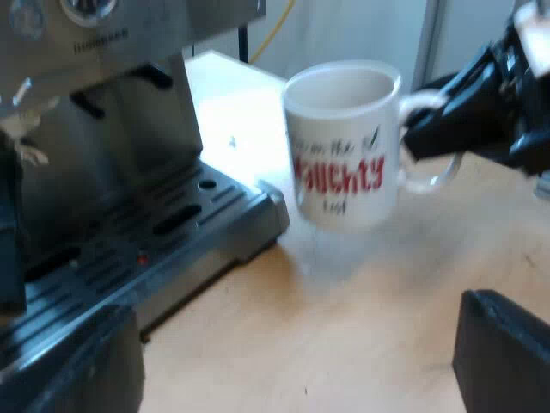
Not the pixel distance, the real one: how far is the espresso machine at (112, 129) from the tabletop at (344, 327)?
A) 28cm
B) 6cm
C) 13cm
A) 28cm
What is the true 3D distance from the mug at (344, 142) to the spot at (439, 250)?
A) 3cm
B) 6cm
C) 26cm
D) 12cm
C) 26cm
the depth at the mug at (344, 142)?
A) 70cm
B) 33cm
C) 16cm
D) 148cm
B) 33cm
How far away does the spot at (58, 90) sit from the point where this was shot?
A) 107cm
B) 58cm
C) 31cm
C) 31cm
